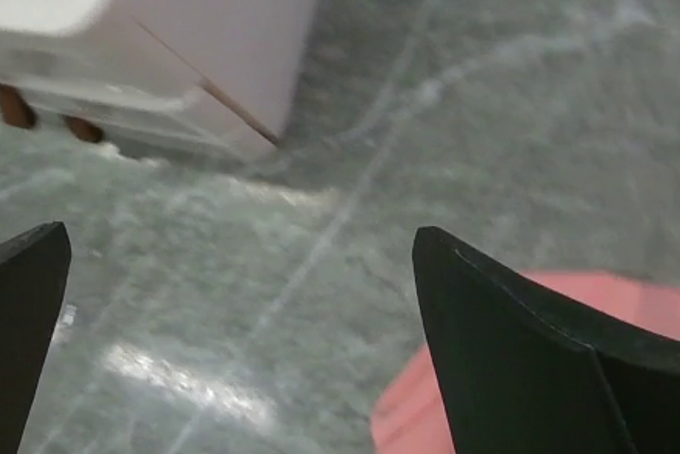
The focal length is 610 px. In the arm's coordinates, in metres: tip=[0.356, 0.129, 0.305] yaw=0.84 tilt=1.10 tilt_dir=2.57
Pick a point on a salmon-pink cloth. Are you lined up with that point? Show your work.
Salmon-pink cloth: at (409, 426)
Spot straight below the gripper: (379, 270)
Error right in the picture ≈ 0.019 m
Error up in the picture ≈ -0.097 m
Picture right, in the arm's axes = (cos(yaw), sin(yaw)) = (cos(0.84), sin(0.84)) = (0.667, 0.745)
Picture up, in the arm's axes = (-sin(yaw), cos(yaw)) = (-0.745, 0.667)
Move = error right × picture right + error up × picture up = 0.019 × (0.667, 0.745) + (-0.097) × (-0.745, 0.667) = (0.085, -0.051) m
New position = tip + move = (0.356, 0.129) + (0.085, -0.051) = (0.441, 0.078) m
Length of the move = √(0.085² + (-0.051)²) = 0.099 m
Lined up (within 0.02 m)? 0.099 ≥ 0.02, so no
